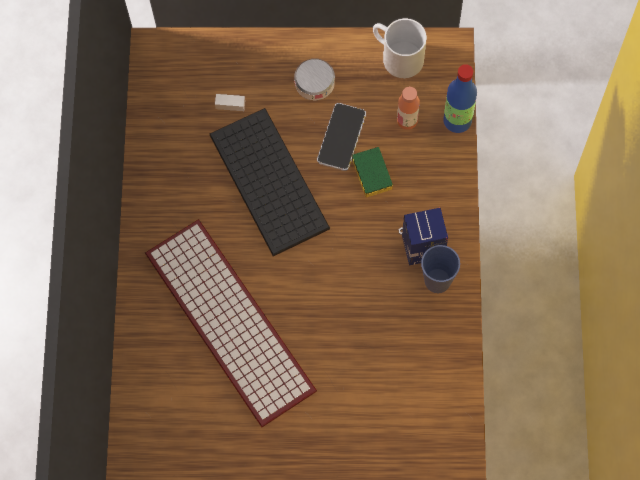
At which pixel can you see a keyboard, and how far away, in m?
(269, 182), 3.168 m

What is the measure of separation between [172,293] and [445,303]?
0.55 metres

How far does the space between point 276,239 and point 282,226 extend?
32 mm

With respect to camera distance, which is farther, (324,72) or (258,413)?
(324,72)

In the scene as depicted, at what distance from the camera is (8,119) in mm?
4196

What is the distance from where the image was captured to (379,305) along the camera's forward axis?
3.09 metres

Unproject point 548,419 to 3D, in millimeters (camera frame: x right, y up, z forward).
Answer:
(577, -453, 3890)

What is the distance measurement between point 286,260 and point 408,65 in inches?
19.02

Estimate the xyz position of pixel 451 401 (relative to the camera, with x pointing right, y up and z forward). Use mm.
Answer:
(258, -317, 3024)

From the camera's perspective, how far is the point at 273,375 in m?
3.03

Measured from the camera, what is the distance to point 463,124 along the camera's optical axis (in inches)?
125.13

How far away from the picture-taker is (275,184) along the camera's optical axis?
3.17 meters

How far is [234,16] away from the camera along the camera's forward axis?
3.84m

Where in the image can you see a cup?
(439, 267)

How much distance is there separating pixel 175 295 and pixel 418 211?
0.53 metres

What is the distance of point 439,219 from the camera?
3019 mm

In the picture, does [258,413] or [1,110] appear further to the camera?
[1,110]

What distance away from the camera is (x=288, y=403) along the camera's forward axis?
3.01 meters

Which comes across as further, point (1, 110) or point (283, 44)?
point (1, 110)
